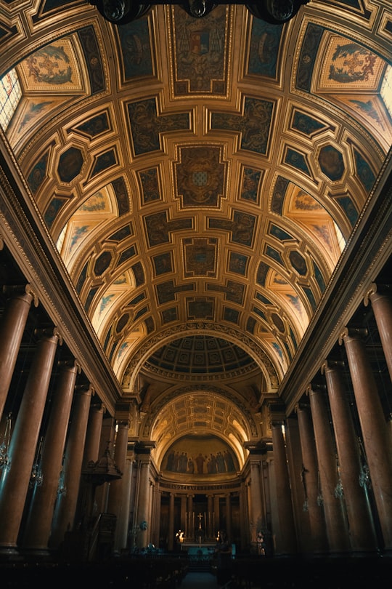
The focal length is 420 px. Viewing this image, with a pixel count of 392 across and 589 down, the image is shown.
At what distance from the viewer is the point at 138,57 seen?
11.6m

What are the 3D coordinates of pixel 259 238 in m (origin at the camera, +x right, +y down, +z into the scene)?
(2.75, -2.40, 18.05)

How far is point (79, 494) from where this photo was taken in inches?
632

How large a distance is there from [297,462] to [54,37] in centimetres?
1886

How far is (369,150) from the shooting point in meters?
11.2

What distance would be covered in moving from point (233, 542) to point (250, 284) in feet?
95.1

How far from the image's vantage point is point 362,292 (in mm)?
11906

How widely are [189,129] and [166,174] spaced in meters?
2.07

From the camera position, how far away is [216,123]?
14.1m

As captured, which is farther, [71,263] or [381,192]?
[71,263]

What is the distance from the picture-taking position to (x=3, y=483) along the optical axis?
10602mm

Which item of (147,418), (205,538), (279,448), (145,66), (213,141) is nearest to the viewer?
(145,66)

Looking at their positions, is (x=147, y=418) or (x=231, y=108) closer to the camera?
(x=231, y=108)

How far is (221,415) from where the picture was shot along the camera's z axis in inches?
1478

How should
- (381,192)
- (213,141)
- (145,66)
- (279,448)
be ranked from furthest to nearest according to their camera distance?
(279,448), (213,141), (145,66), (381,192)

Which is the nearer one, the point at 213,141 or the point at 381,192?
the point at 381,192

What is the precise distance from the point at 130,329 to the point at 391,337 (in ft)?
49.5

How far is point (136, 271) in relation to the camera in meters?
19.9

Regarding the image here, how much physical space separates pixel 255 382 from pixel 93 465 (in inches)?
654

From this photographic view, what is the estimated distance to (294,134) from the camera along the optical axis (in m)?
13.3

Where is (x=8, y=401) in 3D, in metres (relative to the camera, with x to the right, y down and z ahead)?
(-8.36, 4.77, 18.56)

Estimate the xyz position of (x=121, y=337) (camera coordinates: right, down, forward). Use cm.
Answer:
(-396, 226, 2219)

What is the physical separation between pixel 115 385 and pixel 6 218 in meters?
13.1
